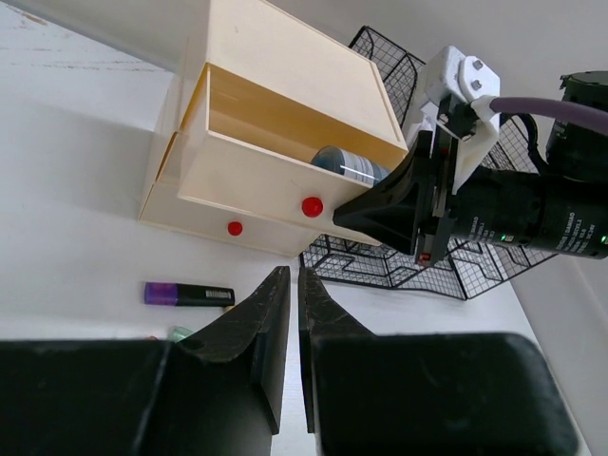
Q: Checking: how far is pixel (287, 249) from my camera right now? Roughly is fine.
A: 21 in
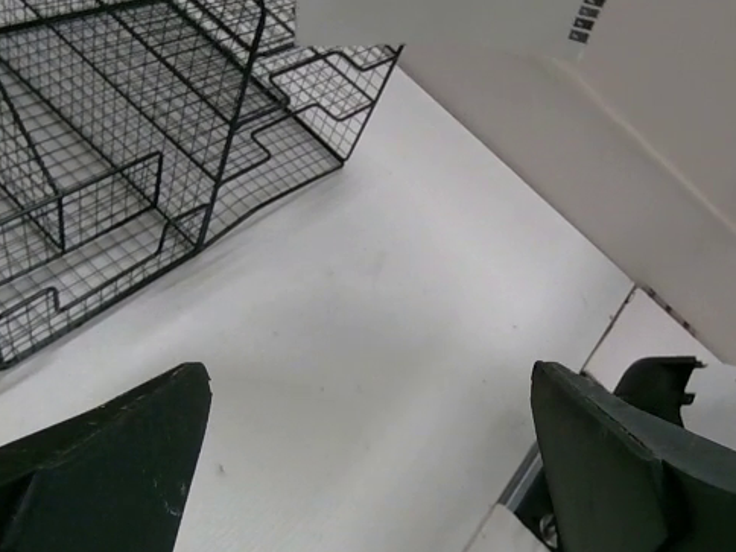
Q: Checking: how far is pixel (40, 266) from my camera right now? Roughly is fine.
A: 18 in
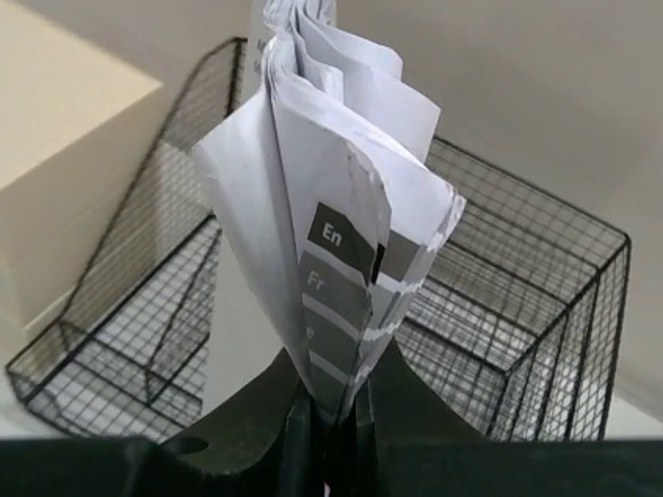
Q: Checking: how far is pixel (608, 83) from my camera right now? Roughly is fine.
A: 21 in
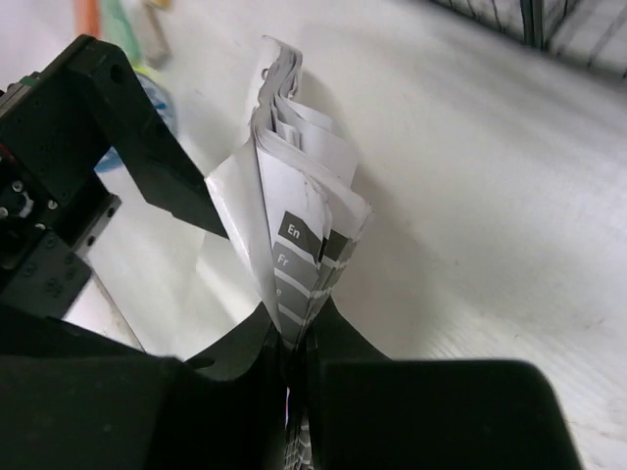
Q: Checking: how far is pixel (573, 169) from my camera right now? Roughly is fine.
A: 7 in
